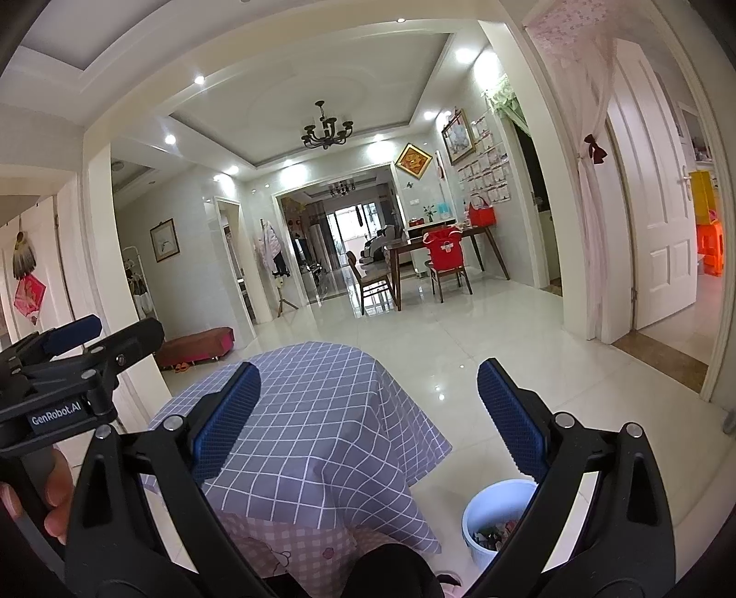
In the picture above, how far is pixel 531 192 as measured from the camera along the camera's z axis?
7.828 feet

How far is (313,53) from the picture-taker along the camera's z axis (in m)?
1.958

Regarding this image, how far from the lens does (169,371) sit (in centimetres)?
311.6

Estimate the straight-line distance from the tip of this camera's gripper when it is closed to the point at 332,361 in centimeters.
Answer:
52.2

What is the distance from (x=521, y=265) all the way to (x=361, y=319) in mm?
1971

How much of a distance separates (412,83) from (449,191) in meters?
1.978

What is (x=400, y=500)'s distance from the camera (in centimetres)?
37.7

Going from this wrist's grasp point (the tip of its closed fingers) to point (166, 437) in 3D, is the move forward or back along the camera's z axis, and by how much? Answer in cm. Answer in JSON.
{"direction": "back", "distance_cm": 7.1}

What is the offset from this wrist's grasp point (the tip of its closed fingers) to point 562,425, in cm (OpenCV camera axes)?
(5.6, 0.3, -6.8)

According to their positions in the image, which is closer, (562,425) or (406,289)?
(562,425)

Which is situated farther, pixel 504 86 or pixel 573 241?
pixel 504 86

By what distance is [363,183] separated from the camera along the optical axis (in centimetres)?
517.8

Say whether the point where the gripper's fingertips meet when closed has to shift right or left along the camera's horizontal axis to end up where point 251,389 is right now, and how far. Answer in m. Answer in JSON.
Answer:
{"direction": "left", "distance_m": 0.045}

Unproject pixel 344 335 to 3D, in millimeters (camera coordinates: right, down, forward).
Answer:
(-244, 470, 3000)

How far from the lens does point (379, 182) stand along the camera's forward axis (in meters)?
5.162

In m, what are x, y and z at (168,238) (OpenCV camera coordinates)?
(-2.868, -0.763, 3.289)

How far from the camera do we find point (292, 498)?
0.271 metres

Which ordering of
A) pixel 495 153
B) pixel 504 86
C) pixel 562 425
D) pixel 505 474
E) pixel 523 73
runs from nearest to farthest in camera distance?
pixel 562 425 → pixel 505 474 → pixel 523 73 → pixel 504 86 → pixel 495 153

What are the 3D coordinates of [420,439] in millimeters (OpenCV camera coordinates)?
(124, 348, 593)

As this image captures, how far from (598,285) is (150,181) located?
16.785 ft

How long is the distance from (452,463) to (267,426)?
3.008ft

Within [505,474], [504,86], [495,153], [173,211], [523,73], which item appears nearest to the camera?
[505,474]

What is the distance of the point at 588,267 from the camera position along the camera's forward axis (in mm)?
1302

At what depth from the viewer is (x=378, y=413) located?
0.435 meters

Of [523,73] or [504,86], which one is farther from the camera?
[504,86]

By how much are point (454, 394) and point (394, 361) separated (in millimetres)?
684

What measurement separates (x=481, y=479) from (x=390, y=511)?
73.0 centimetres
